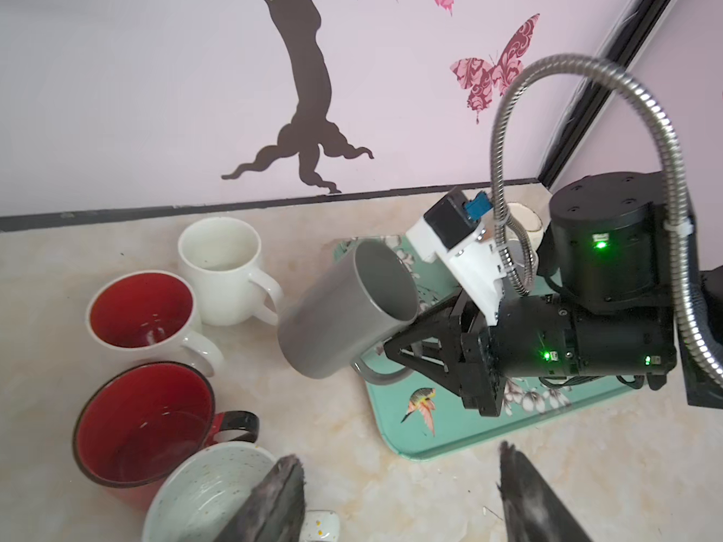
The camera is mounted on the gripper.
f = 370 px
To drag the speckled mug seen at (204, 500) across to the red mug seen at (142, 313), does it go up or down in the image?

Up

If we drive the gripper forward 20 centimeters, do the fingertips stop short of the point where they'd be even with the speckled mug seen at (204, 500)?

No

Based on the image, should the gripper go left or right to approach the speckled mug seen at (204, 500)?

Left

